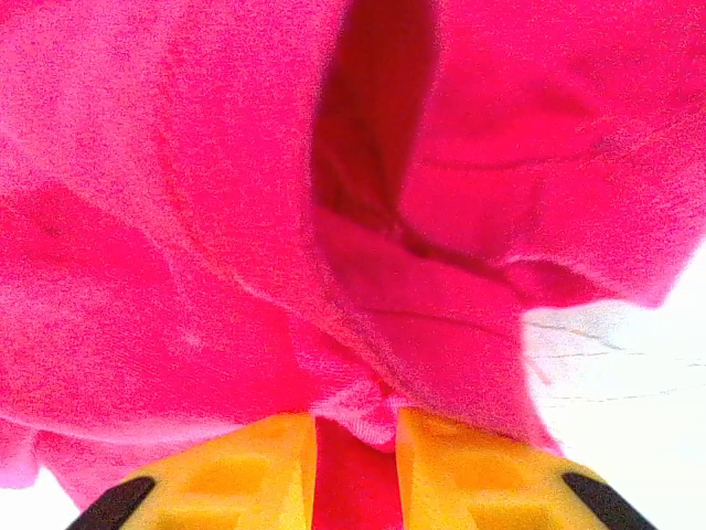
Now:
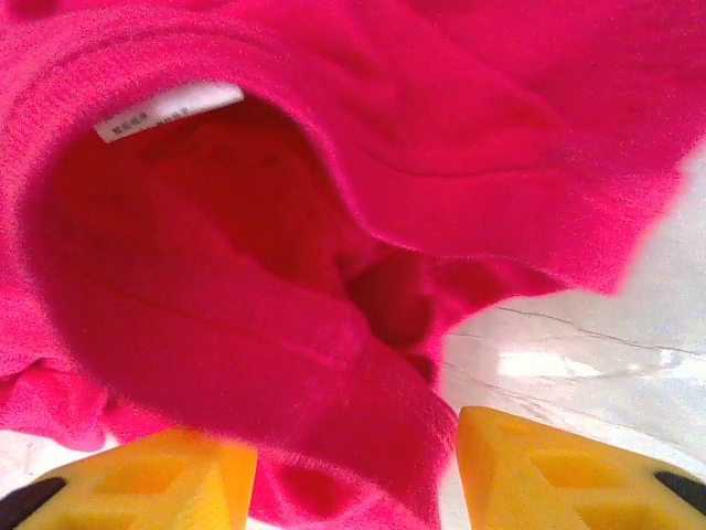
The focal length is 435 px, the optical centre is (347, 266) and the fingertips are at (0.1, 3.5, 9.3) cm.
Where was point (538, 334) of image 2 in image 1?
[559, 350]
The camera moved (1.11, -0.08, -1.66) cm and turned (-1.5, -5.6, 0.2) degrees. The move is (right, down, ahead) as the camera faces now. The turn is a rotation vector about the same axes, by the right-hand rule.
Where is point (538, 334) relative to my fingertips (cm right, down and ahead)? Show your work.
In image 1: (559, 350)
Lens distortion: small
Without the rotation = (559, 350) rotated by (1.5, 5.6, -0.2) degrees = (614, 342)
Parallax in x = 614 − 538 = 76 px
Pixels from centre = 614 − 347 = 267 px
Depth = (focal length × move right − pixels from centre × move ahead) ÷ parallax = (435 × 1.11 − 267 × (-1.66)) ÷ 76 = (482.85 − (-443.22)) ÷ 76 = 926.07 ÷ 76 = 12.2 cm
Right of the camera = (x − centre x) × depth ÷ focal length = (538 − 347) × 12.2 ÷ 435 = 5.4 cm
Down from the camera = (y − centre y) × depth ÷ focal length = (334 − 266) × 12.2 ÷ 435 = 1.9 cm
From the fingertips = (right, down, depth) − fingertips = (5.4, 1.9, 12.2) − (0.1, 3.5, 9.3) = (5.3, -1.6, 2.9) cm
Between the fingers? no
